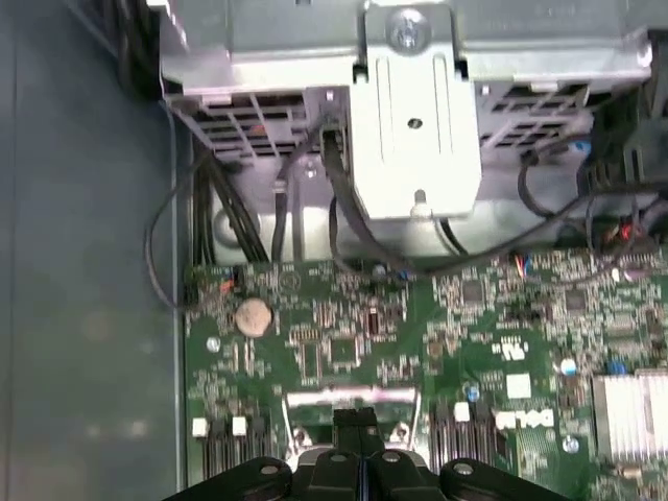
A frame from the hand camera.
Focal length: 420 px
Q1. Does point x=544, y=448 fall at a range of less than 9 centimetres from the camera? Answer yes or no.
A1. no

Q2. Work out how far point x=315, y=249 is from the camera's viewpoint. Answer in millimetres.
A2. 249

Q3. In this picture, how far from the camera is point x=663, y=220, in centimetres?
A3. 23

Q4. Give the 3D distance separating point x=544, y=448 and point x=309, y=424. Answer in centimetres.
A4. 13

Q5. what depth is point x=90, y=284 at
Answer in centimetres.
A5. 15

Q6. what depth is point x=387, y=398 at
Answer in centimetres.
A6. 23

